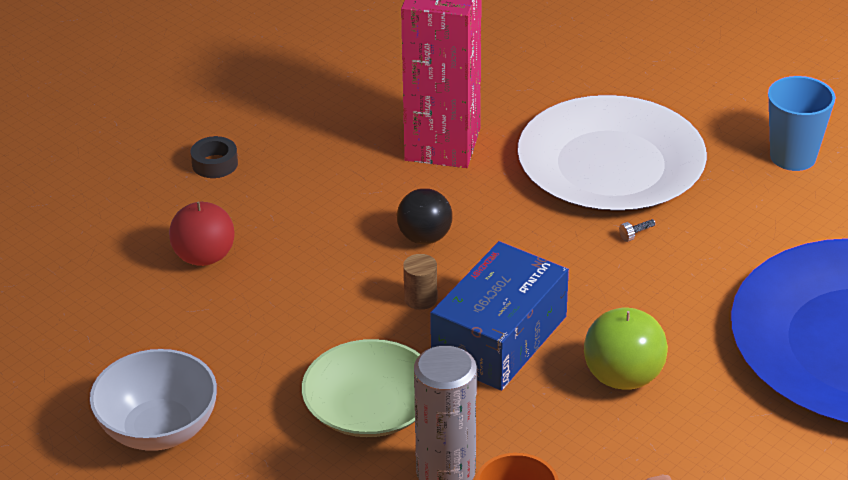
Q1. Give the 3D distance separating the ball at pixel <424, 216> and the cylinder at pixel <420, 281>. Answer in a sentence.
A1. The cylinder at pixel <420, 281> lies at a distance from the ball at pixel <424, 216> of about 0.3 ft.

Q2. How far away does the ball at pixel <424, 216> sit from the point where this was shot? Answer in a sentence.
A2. The camera sees the ball at pixel <424, 216> at a depth of 6.3 ft.

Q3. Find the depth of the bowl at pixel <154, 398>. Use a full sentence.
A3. The distance between the camera and the bowl at pixel <154, 398> comes out to 5.9 ft.

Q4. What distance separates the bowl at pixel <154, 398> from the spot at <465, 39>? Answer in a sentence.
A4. The vector from the bowl at pixel <154, 398> to the spot at <465, 39> has a length of 1.6 ft.

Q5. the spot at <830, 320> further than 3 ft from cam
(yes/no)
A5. yes

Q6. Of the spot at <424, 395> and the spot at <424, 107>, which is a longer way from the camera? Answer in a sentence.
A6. Comparing the spot at <424, 107> and the spot at <424, 395>, the more distant object is the spot at <424, 107>.

